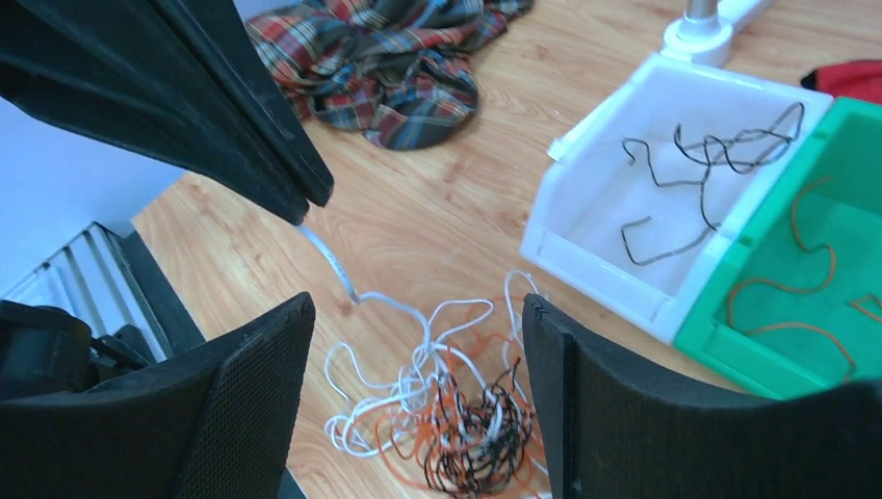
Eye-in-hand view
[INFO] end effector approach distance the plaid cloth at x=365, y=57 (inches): 15.0
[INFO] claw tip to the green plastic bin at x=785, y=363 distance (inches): 8.7
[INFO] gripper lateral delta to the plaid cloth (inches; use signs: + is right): -2.8
